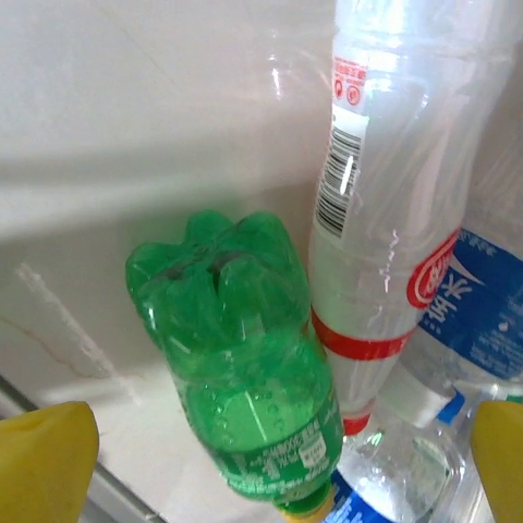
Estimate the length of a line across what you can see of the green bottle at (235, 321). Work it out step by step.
Actual size ≈ 11.6 cm
Edge pixels: (188, 220), (314, 491)
Apparent size = √((314 − 188)² + (491 − 220)²) = 299 px
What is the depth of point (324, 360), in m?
0.158
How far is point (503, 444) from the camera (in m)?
0.079
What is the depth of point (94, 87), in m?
0.135
